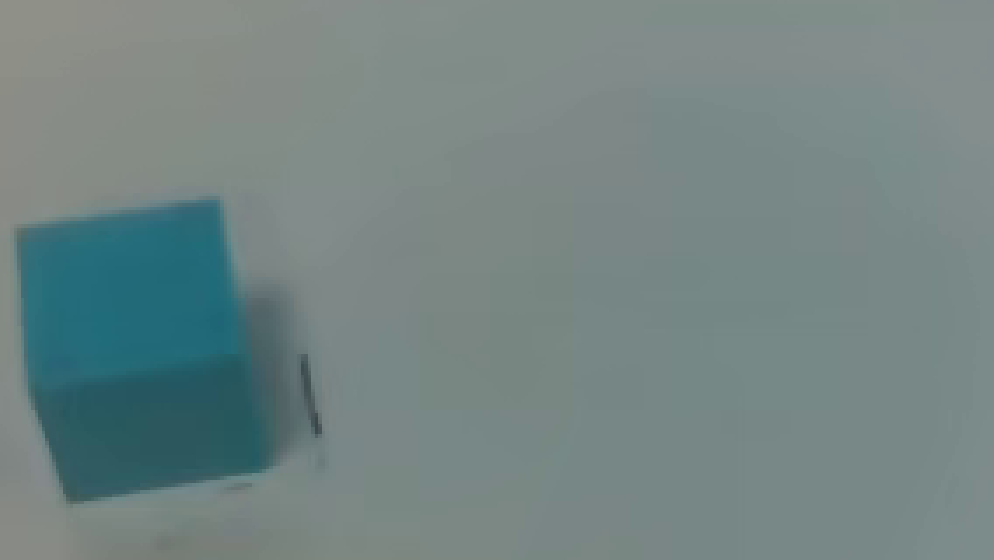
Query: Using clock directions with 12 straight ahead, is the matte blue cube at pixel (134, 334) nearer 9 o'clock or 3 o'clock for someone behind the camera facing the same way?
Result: 9 o'clock
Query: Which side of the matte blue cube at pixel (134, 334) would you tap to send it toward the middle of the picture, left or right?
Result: left
